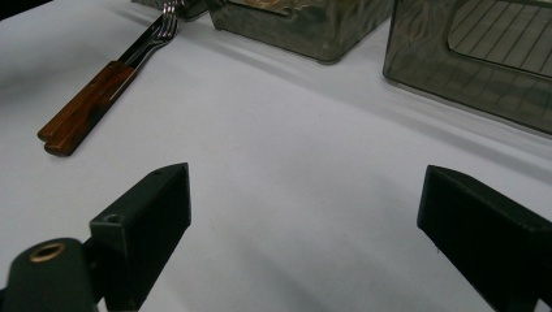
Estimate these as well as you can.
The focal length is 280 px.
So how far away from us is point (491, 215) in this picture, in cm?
6.3
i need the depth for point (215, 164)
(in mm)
171
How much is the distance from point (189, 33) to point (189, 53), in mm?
44
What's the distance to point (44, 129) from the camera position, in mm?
206
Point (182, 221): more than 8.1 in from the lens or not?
no
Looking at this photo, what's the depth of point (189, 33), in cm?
29.3
